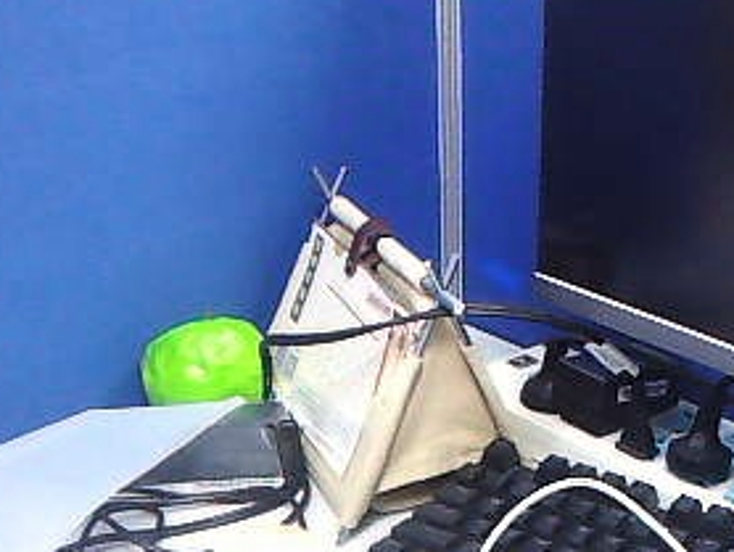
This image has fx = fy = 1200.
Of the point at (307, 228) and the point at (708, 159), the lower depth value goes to the point at (708, 159).
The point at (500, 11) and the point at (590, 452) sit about 352 mm from each other.
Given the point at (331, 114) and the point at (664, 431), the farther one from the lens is the point at (331, 114).
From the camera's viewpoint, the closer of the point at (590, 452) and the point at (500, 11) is the point at (590, 452).
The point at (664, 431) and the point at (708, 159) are 214 mm apart.
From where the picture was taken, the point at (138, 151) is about 779 mm away.
